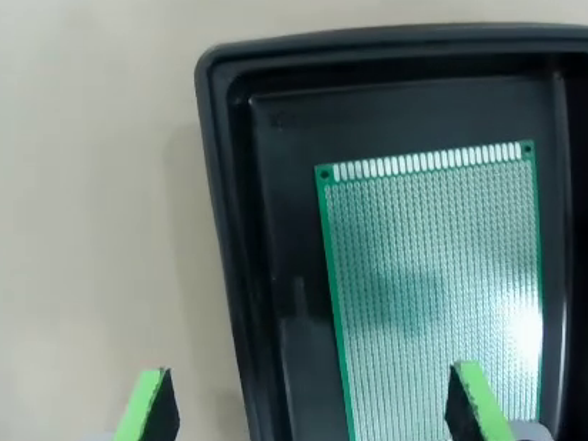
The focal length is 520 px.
What distance is there between point (x=498, y=418) and the board at (x=433, y=298)?
about 7.3 cm
Compute the depth of point (x=82, y=343) in camera coordinates.
about 18.5 cm
depth from camera for the board at (x=433, y=298)
about 17.9 cm
How far away from the viewer does point (x=477, y=373) sit?
about 12.7 cm
